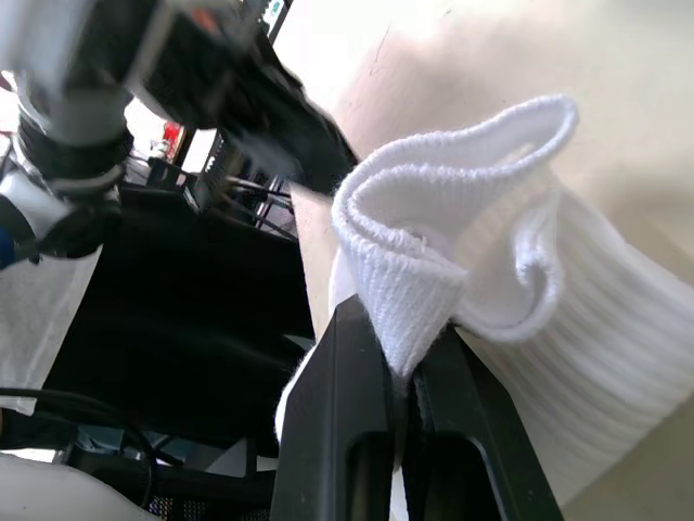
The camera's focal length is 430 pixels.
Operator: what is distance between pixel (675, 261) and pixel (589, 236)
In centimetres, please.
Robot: 1.5 cm.
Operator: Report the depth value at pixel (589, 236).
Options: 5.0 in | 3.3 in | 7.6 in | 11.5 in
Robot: 3.3 in
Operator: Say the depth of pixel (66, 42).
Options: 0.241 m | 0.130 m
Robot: 0.130 m
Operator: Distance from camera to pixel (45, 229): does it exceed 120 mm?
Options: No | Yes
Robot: Yes
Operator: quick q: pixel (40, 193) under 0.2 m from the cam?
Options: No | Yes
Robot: No
